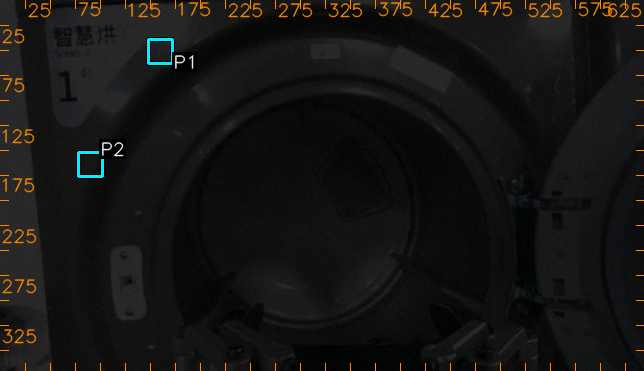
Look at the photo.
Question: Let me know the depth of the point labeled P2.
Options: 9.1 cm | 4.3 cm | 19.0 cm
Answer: 19.0 cm

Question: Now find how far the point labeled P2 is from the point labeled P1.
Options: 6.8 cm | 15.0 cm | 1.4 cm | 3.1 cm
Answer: 6.8 cm

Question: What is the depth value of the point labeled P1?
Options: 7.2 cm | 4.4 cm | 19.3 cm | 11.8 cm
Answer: 19.3 cm

